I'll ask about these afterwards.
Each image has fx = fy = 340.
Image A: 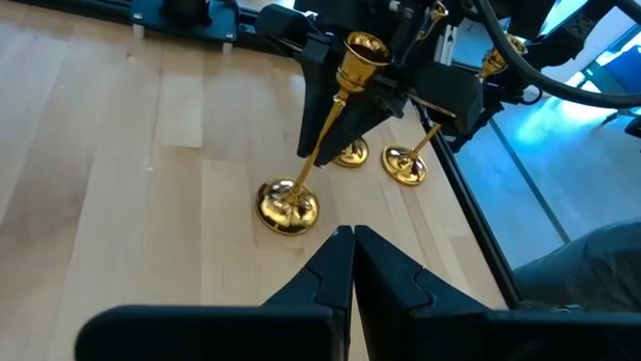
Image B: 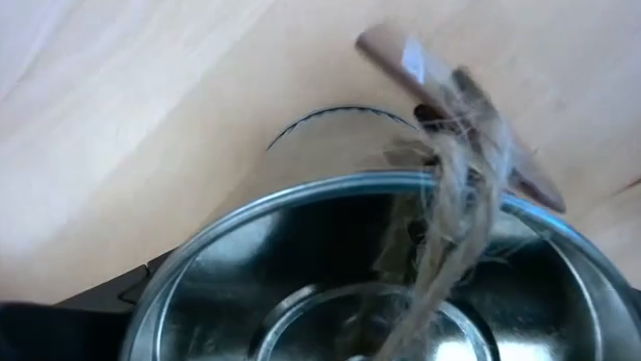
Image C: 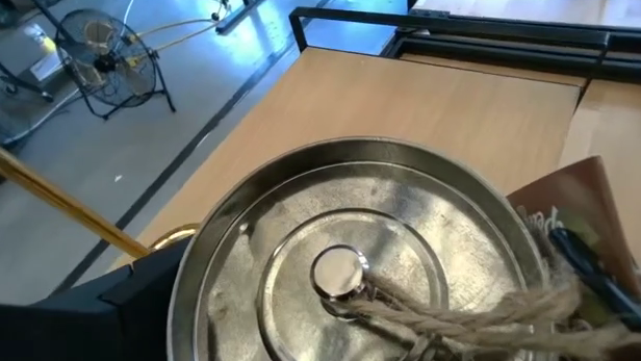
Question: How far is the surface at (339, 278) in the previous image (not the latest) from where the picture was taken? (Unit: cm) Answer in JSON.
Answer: {"answer_cm": 7.6}

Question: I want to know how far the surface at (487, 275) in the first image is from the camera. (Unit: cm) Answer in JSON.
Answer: {"answer_cm": 39.3}

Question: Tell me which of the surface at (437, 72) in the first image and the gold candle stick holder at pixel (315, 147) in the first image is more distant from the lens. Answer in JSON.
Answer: {"answer": "gold candle stick holder at pixel (315, 147) in the first image"}

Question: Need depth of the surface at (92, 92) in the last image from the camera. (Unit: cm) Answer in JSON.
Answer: {"answer_cm": 203.0}

